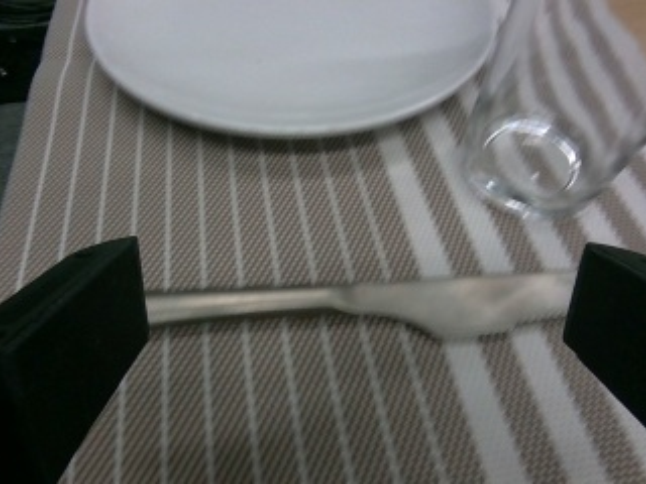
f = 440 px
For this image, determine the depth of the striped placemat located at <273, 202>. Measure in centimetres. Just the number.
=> 17.1
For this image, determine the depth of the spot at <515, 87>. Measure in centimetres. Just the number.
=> 13.6
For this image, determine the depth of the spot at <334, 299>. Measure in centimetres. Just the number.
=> 14.3
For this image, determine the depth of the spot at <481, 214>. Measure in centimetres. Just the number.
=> 17.1
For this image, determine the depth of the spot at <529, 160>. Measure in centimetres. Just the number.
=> 14.9
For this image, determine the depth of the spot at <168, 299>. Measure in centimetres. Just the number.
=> 14.1
